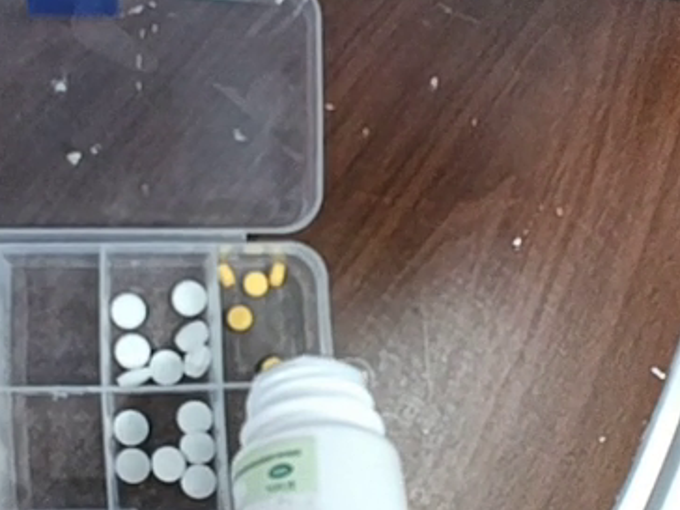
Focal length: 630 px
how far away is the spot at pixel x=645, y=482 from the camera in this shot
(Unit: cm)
approx. 17.7 cm
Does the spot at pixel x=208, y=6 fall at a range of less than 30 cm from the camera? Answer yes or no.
yes
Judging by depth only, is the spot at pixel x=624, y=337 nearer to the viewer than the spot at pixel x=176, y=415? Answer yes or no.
no
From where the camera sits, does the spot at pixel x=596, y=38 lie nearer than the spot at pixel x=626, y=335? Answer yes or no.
no
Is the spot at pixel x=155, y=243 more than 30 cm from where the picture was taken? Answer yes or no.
no
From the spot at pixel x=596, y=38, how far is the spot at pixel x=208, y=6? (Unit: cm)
approx. 14.5 cm
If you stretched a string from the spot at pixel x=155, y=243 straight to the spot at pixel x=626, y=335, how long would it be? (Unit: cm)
approx. 14.5 cm
